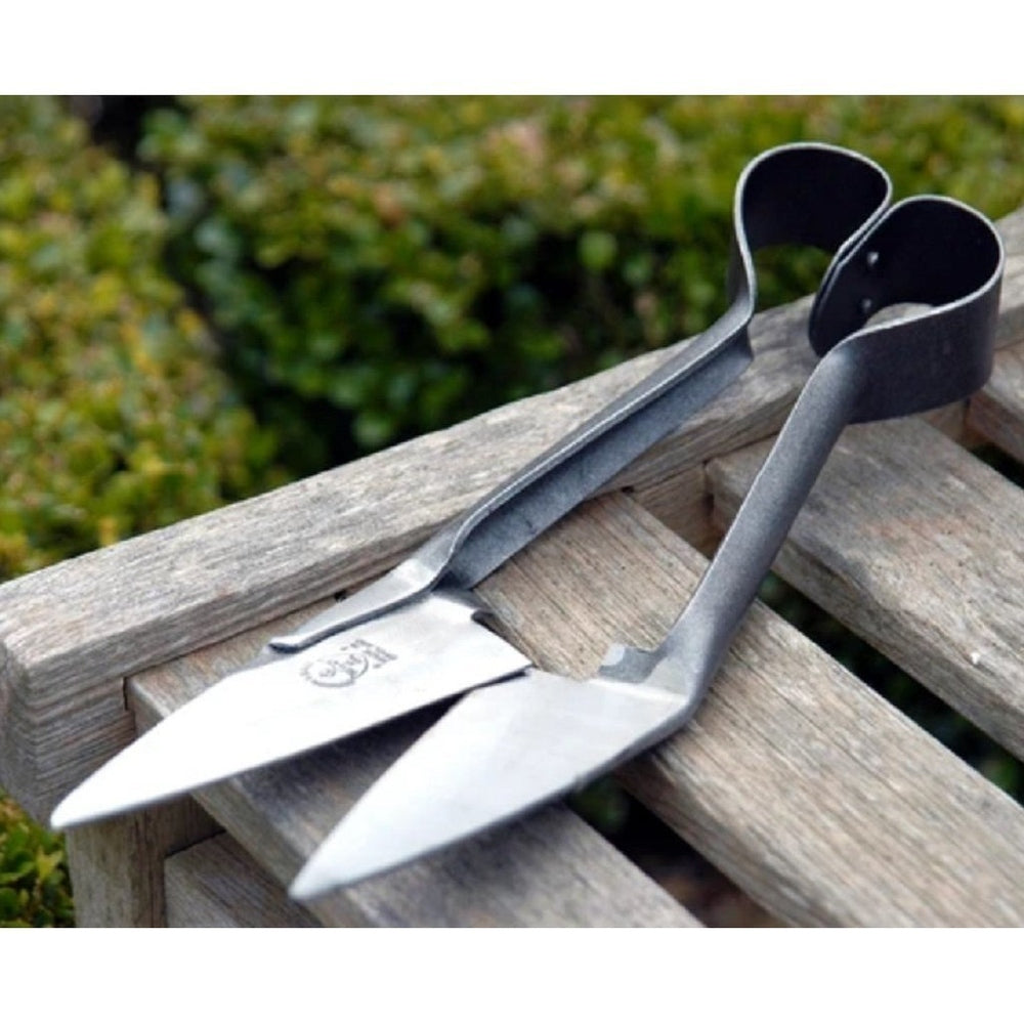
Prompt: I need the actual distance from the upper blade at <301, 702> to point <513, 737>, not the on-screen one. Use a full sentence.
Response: A string stretched from the upper blade at <301, 702> to point <513, 737> would measure 5.7cm.

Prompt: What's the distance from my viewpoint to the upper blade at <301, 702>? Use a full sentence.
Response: The upper blade at <301, 702> lies at roughly 74.9cm from the camera.

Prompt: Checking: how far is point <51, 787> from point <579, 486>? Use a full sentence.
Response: Between point <51, 787> and point <579, 486>, the distance is 17.7cm.

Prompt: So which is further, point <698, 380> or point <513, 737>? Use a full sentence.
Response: Depth comparison of point <698, 380> and point <513, 737>: the farther is point <698, 380>.

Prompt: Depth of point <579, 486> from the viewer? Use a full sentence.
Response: The range from the camera to point <579, 486> is 84.5cm.

